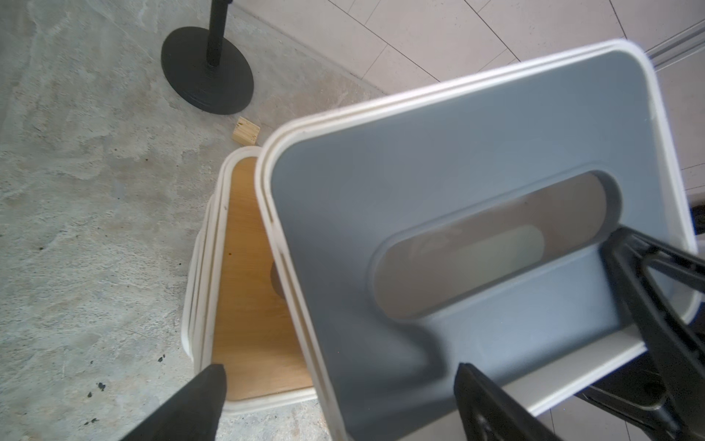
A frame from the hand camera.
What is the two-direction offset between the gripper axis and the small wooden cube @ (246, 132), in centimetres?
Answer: You'd move 13.2 centimetres to the left and 4.9 centimetres up.
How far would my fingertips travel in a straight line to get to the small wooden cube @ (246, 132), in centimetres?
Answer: Around 32.9 centimetres, I'd say.
